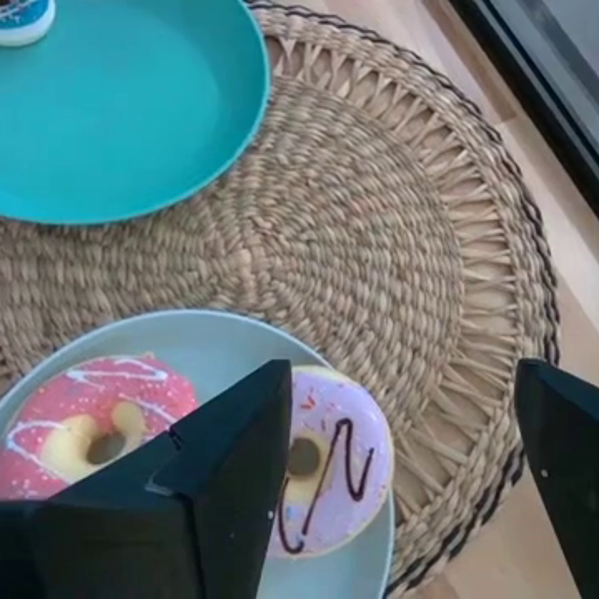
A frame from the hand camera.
**Were the photo reflected across its horizontal midline, where would the pink donut near (94, 436) end up, right or left? Answer in JSON.**
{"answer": "left"}

**If the pink donut near (94, 436) were pushed straight away from the lilac donut near (326, 458), which way would it move from the camera's view, left or right? Answer in JSON.**
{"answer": "left"}

